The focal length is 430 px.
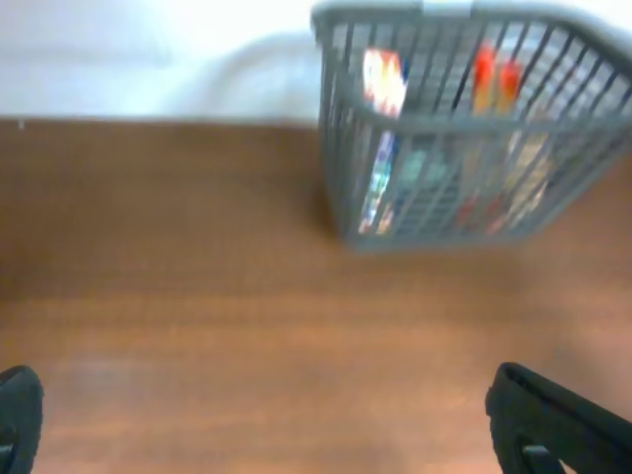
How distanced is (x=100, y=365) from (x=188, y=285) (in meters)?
0.156

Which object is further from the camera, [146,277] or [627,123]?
[146,277]

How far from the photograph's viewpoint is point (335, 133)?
1.958 feet

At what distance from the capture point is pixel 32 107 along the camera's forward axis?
77.4 cm

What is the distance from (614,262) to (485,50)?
0.413 meters

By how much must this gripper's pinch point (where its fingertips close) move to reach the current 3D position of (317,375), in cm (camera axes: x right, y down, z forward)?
(1.0, 14.3, 45.1)

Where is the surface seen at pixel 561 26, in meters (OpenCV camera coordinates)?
(0.378, -0.325, 0.689)

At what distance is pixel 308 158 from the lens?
0.825m

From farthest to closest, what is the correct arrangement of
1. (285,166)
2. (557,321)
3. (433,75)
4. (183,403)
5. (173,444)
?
(285,166)
(433,75)
(557,321)
(183,403)
(173,444)

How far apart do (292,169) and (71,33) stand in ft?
1.453

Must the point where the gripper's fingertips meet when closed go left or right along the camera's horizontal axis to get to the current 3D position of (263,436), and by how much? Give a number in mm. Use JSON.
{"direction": "left", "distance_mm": 52}

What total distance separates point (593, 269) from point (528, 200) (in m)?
0.222

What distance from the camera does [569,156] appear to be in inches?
21.37

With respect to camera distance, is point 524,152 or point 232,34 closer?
point 524,152

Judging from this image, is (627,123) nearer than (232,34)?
Yes

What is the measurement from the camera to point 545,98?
0.737 metres

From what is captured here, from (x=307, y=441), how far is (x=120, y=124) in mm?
679

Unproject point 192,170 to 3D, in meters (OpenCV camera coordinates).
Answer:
(-0.224, -0.120, 0.761)

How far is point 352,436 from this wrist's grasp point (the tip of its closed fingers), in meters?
0.459

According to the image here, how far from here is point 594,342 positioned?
0.640 metres

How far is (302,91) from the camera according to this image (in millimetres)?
828

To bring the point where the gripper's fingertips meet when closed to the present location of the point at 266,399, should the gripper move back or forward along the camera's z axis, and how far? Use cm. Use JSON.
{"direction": "forward", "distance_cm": 42.2}

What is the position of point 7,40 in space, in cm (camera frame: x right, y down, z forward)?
(-52.4, -33.5, 67.9)

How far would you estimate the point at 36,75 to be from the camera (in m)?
0.731

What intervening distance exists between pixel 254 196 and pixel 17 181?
406mm

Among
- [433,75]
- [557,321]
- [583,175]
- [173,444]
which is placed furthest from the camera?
[433,75]

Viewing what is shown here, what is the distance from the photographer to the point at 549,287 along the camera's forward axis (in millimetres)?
696
